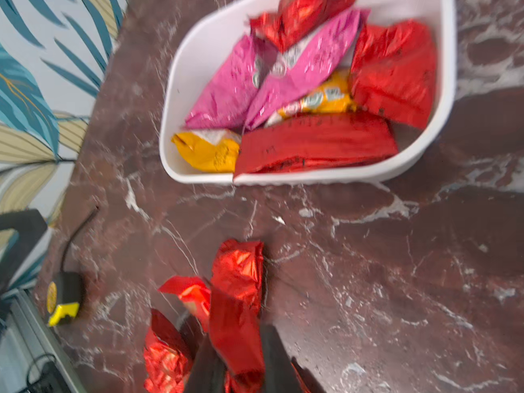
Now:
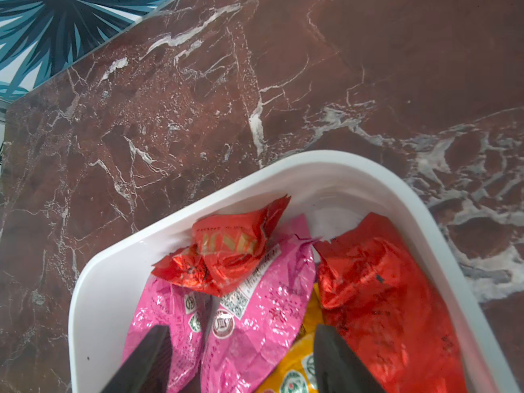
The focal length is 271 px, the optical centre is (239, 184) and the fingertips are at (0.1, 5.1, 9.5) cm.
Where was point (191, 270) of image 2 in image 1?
[272, 22]
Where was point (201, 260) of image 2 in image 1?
[280, 17]
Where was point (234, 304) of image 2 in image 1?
[290, 57]
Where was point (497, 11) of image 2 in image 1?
out of view
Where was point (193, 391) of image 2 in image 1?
[239, 122]
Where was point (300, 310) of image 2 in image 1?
[336, 56]
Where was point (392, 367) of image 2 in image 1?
[384, 77]
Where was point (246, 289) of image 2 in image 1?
[303, 43]
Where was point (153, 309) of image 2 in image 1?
[234, 58]
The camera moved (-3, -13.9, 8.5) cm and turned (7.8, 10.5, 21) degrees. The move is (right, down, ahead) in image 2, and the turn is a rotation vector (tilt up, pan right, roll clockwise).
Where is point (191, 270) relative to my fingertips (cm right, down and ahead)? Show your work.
Same point in image 1: (272, 22)
Lens distortion: small, but non-square pixels can throw off triangulation
Depth by eye ≈ 15.7 cm
Right of the camera ≈ -2.8 cm
Down from the camera ≈ 4.6 cm
Offset = (right, down, depth) - fingertips = (-2.8, 4.6, 15.7) - (0.1, 5.1, 9.5) = (-2.9, -0.5, 6.2) cm
Between the fingers? no
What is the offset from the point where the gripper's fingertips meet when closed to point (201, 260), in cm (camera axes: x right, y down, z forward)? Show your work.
Same point in image 1: (280, 17)
Lens distortion: small, but non-square pixels can throw off triangulation
Depth by eye ≈ 16.0 cm
Right of the camera ≈ -2.2 cm
Down from the camera ≈ 4.2 cm
Offset = (right, down, depth) - fingertips = (-2.2, 4.2, 16.0) - (0.1, 5.1, 9.5) = (-2.3, -0.9, 6.5) cm
Between the fingers? no
